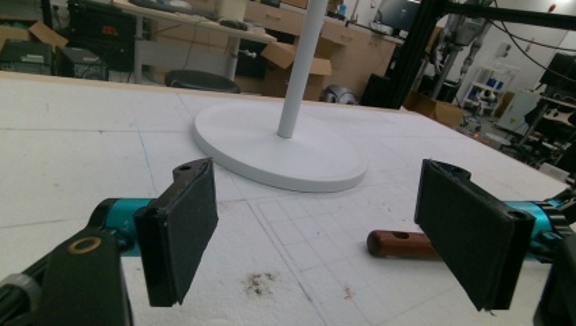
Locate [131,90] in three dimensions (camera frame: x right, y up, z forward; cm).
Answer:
(-20.9, 9.7, 39.0)

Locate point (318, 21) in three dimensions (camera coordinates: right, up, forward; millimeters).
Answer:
(31, 145, 300)

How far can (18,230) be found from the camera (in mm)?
163

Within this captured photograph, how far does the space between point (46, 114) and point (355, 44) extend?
124.70 inches

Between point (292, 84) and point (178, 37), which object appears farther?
point (178, 37)

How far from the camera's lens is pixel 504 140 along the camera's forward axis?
3.414 meters

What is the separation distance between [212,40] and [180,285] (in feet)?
7.292

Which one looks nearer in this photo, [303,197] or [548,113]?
[303,197]

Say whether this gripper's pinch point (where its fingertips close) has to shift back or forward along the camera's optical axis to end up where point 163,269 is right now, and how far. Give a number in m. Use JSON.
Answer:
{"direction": "back", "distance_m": 0.044}

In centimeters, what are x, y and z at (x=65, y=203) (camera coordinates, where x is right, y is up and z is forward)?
(-14.3, -2.6, 18.8)

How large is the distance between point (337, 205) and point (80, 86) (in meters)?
0.340

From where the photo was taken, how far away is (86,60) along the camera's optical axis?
1.417 metres

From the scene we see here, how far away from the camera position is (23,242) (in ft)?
0.516

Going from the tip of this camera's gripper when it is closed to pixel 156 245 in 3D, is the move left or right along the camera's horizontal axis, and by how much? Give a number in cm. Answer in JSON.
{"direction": "left", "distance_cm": 4.0}

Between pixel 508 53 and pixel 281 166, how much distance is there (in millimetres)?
5727

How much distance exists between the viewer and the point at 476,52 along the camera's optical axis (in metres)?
3.327

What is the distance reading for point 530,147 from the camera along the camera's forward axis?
3.390 meters

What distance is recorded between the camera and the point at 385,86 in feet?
10.437

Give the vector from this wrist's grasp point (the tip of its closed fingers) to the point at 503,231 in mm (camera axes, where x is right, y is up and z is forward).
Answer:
(39, -8, -48)

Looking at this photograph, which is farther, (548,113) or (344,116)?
(548,113)

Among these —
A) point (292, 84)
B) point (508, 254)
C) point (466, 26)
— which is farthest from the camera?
point (466, 26)

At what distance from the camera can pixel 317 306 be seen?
168 mm

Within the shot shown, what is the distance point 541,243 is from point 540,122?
4384 millimetres

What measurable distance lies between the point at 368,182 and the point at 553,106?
4168 mm

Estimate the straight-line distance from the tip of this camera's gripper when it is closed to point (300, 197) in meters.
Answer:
0.153

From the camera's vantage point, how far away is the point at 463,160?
0.486 meters

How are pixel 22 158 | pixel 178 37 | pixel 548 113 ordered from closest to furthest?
pixel 22 158 < pixel 178 37 < pixel 548 113
